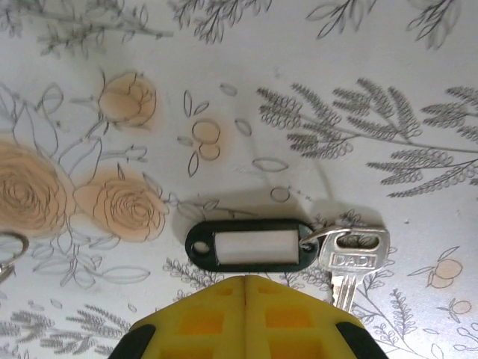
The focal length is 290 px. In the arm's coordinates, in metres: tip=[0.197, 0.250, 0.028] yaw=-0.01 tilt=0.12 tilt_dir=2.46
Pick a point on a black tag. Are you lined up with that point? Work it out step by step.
Black tag: at (250, 245)
Spot straight below the gripper: (248, 258)
Gap right in the image: about 0.001 m
Gap up in the image: about 0.006 m
Image right, in the arm's axes = (cos(yaw), sin(yaw)) = (cos(-0.01), sin(-0.01)) = (1.000, -0.010)
Image up, in the arm's axes = (-sin(yaw), cos(yaw)) = (0.010, 1.000)
Move = gap right * image right + gap up * image up = 0.001 * (1.000, -0.010) + 0.006 * (0.010, 1.000) = (0.001, 0.006) m
New position = tip + move = (0.197, 0.250) + (0.001, 0.006) = (0.198, 0.256) m
Distance to move = sqrt(0.001^2 + 0.006^2) = 0.006 m
Lined up (within 0.02 m)? 0.006 < 0.02, so yes
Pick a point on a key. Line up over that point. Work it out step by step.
Key: at (352, 250)
Spot straight below the gripper: (248, 258)
Gap right in the image: about 0.038 m
Gap up in the image: about 0.005 m
Image right, in the arm's axes = (cos(yaw), sin(yaw)) = (cos(-0.01), sin(-0.01)) = (1.000, -0.010)
Image up, in the arm's axes = (-sin(yaw), cos(yaw)) = (0.010, 1.000)
Move = gap right * image right + gap up * image up = 0.038 * (1.000, -0.010) + 0.005 * (0.010, 1.000) = (0.038, 0.005) m
New position = tip + move = (0.197, 0.250) + (0.038, 0.005) = (0.235, 0.255) m
Distance to move = sqrt(0.038^2 + 0.005^2) = 0.038 m
Already lined up (within 0.02 m)? 0.038 >= 0.02, so no
